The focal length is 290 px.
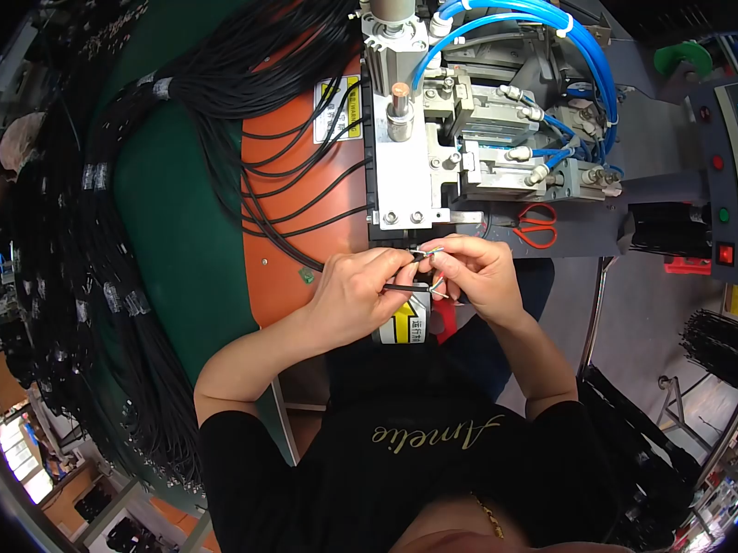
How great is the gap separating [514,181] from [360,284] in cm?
17.8

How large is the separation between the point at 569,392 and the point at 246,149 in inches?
20.67

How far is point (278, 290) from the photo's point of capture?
0.32 metres

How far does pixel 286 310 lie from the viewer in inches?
12.63

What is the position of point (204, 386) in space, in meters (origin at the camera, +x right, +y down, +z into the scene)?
(-0.193, 0.128, 0.273)

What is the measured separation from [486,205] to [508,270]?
0.629 ft

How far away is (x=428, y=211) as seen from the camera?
0.21 metres

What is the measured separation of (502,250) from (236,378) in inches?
11.73

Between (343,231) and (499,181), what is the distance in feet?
0.55

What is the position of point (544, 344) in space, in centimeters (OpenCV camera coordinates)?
(20.3, 8.0, 27.8)

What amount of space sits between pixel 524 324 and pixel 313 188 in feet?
0.87

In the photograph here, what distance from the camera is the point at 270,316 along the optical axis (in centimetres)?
32.6

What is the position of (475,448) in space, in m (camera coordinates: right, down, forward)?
(0.101, 0.166, 0.223)

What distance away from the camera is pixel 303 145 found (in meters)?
0.28

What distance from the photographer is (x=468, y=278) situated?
0.25 metres

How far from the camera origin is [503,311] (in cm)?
24.8

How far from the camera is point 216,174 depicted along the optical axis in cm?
30.2

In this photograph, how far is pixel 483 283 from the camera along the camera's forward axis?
0.25m
